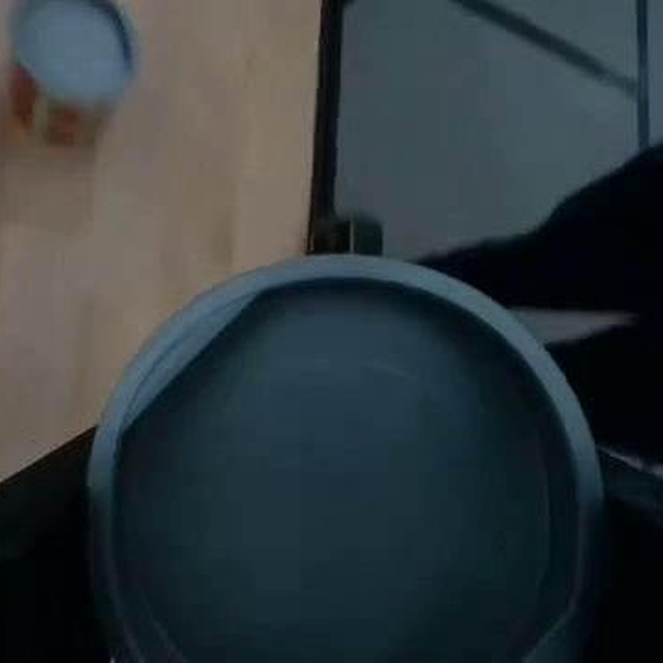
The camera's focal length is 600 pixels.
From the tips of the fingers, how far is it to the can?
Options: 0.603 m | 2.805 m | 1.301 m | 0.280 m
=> 0.280 m
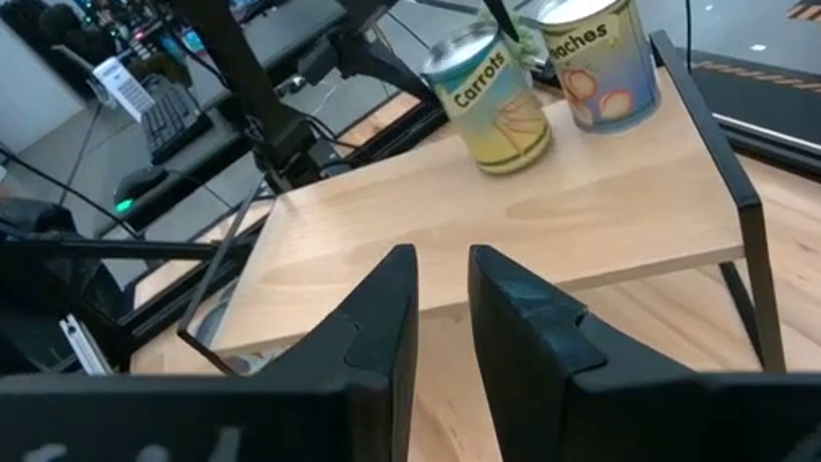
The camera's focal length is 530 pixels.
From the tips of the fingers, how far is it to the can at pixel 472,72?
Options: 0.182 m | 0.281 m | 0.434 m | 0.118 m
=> 0.281 m
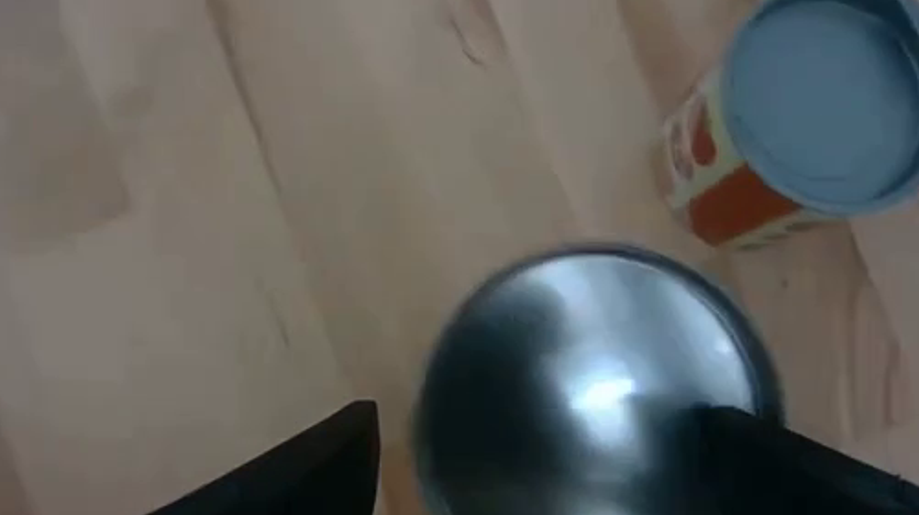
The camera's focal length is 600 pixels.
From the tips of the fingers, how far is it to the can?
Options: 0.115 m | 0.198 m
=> 0.115 m
